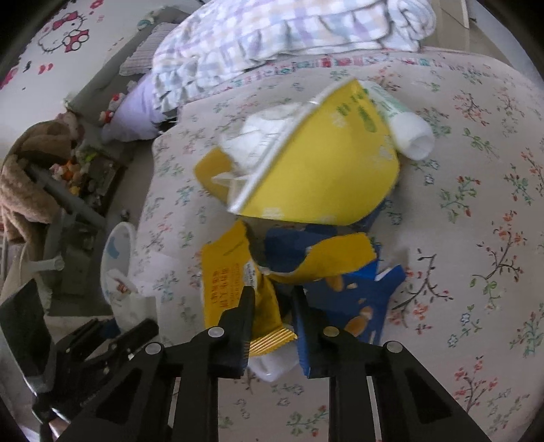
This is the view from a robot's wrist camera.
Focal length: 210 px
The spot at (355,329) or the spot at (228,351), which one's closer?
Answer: spot at (228,351)
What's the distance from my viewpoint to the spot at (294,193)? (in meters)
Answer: 0.104
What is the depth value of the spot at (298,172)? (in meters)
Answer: 0.099
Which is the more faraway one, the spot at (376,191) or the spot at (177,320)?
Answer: spot at (177,320)
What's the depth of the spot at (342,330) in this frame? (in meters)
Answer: 0.080
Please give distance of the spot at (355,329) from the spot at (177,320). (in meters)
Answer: 0.197
